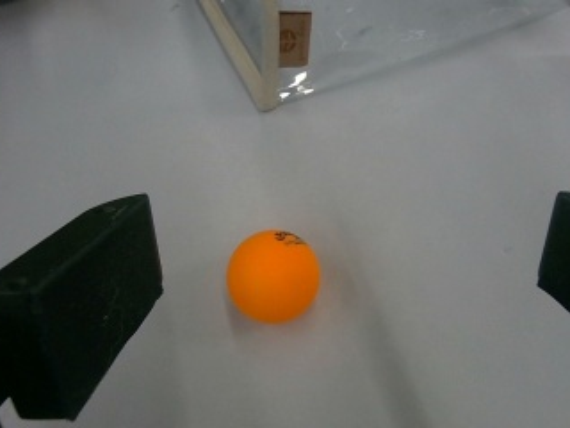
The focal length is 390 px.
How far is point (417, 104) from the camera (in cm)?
23.7
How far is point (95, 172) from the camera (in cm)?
21.7
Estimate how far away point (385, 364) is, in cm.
17.1
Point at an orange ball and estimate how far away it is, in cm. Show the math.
Position in the image: (273, 268)
Endpoints: (272, 230), (272, 321)
Span in the image = 321 - 230 = 91 px
True span ≈ 3.7 cm
Distance = focal length × true span / span in the image = 390 × 3.7 / 91 = 15.9 cm
